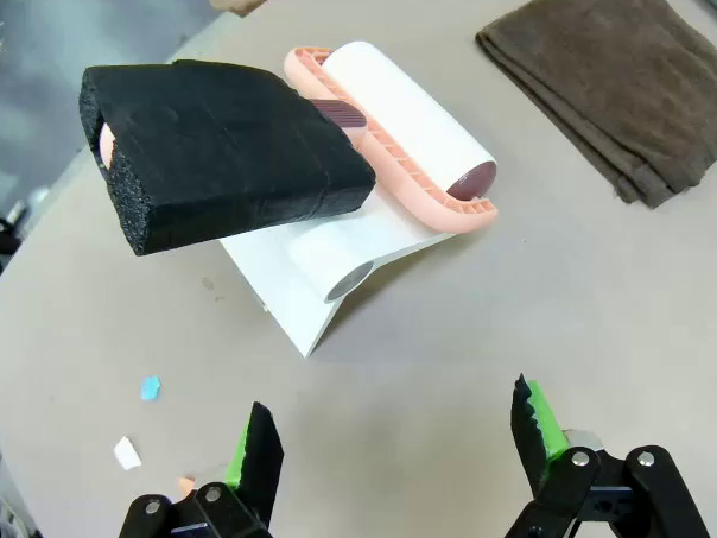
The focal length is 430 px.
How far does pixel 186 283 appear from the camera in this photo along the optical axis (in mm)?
269

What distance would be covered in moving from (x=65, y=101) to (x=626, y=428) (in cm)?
155.1

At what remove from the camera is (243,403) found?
24.9 centimetres

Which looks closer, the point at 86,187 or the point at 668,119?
the point at 668,119

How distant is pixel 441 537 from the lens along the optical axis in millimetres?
215

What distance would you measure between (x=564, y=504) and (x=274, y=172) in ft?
0.366

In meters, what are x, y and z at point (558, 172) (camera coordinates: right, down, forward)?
(0.121, -0.060, 0.238)

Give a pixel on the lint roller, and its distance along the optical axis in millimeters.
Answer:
(401, 122), 188 millimeters

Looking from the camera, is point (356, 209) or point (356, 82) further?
point (356, 82)

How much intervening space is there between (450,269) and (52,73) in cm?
136.3

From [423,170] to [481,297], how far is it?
0.297 ft

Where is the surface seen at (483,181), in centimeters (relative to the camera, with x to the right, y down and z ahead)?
(6.2, -4.4, 20.4)

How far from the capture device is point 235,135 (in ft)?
0.399

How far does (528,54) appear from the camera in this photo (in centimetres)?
24.7

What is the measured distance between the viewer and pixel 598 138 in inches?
9.09

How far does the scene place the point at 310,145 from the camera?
138mm

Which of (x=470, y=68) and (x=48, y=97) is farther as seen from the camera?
(x=48, y=97)

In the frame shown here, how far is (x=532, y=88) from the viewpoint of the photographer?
0.804ft
